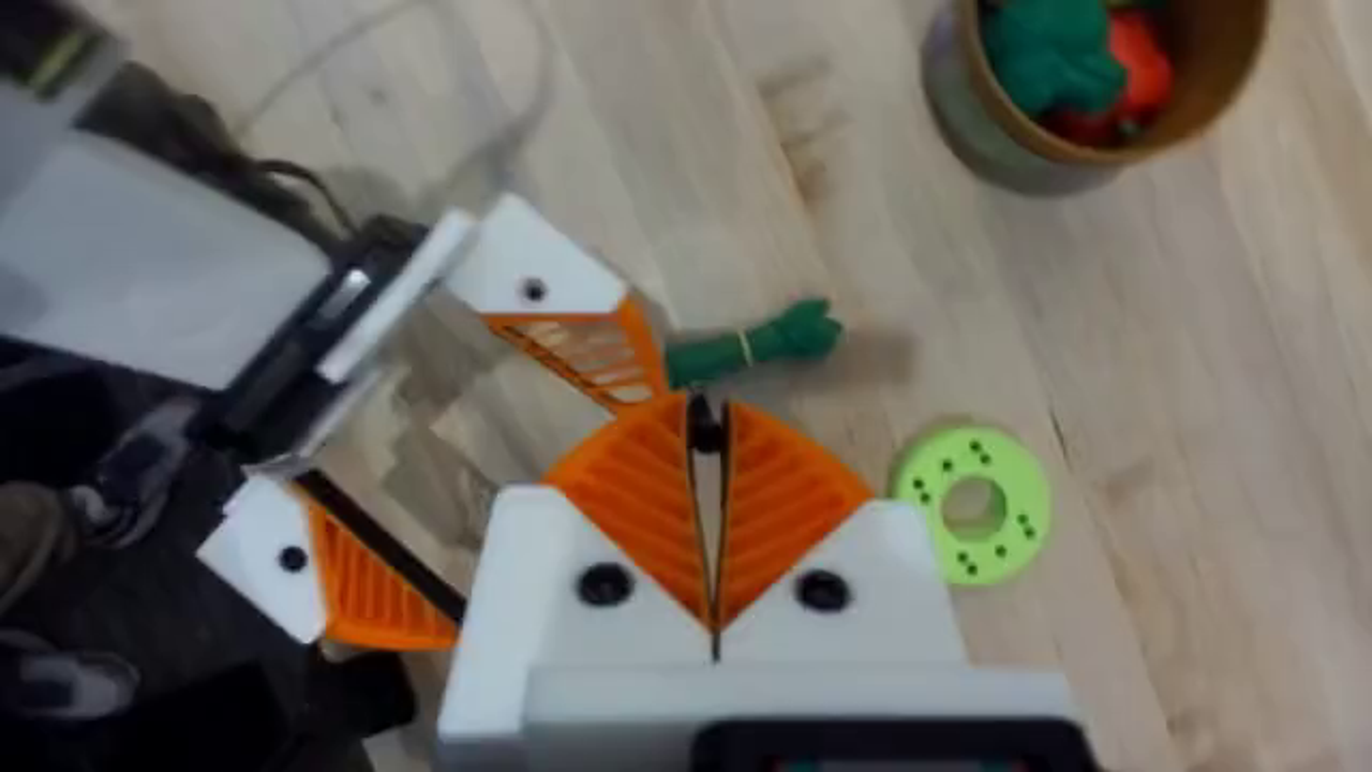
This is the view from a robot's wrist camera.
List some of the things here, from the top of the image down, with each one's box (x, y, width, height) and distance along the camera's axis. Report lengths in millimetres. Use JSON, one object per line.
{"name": "dark green toy", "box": [982, 0, 146, 118], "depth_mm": 345}
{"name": "brown bowl", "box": [954, 0, 315, 167], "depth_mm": 372}
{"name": "red toy vegetable", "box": [1048, 9, 125, 137], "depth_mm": 383}
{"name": "dark green toy", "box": [665, 298, 177, 90], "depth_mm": 428}
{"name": "lime green ring", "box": [890, 425, 160, 160], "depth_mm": 437}

